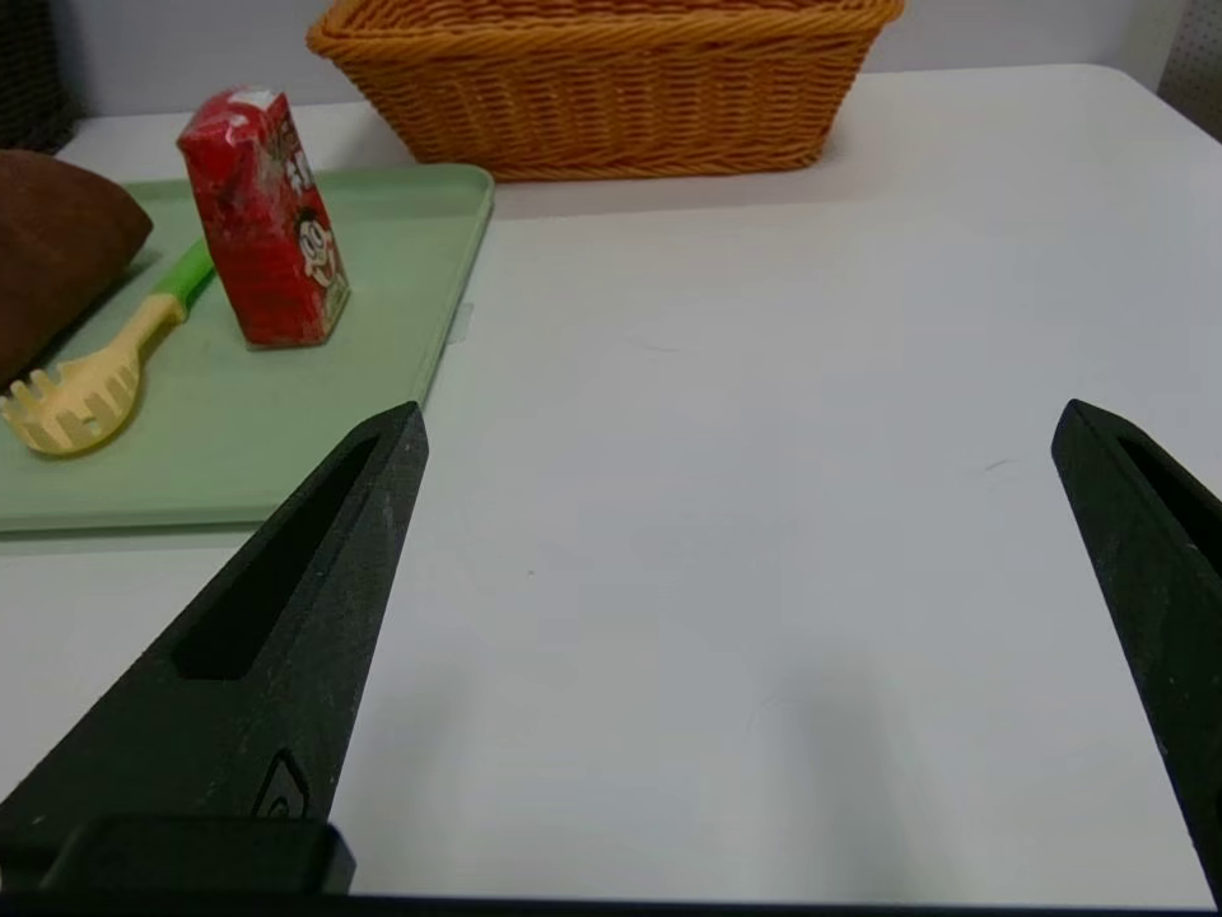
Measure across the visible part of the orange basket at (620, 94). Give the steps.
True span: about 24.6 cm
Edges: (360, 91), (848, 91)
Span in pixels = 848 - 360 = 488 px
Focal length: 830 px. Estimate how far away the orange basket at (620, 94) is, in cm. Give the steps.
Distance = focal length * true span / span in pixels = 830 * 24.6 / 488 = 41.8 cm
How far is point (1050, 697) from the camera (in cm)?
20.8
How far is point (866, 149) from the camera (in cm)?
47.2
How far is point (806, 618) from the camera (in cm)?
23.0
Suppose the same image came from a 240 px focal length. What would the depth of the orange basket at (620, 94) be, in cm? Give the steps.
Distance = focal length * true span / span in pixels = 240 * 24.6 / 488 = 12.1 cm
